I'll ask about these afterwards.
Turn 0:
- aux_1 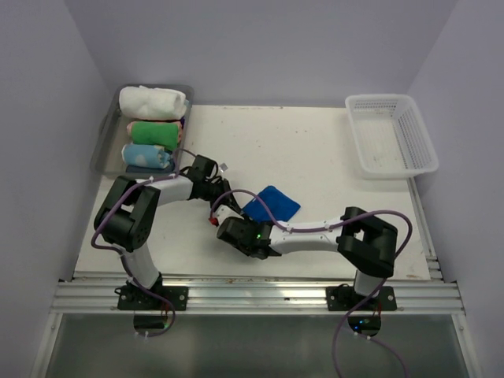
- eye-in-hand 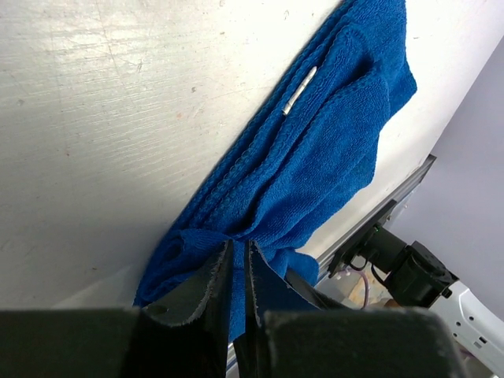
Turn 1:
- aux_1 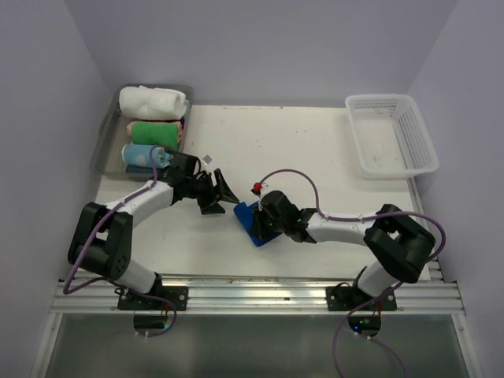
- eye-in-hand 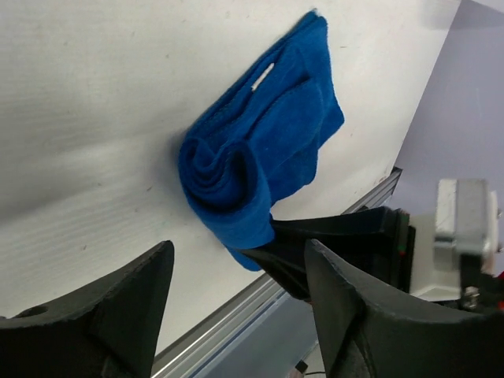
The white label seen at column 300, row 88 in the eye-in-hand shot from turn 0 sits 5.5 in from the camera.
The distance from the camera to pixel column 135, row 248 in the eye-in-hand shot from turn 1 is 8.2 in.
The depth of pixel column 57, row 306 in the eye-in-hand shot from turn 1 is 2.9 in.
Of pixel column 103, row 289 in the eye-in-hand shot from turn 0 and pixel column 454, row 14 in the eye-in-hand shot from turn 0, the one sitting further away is pixel column 454, row 14 in the eye-in-hand shot from turn 0.
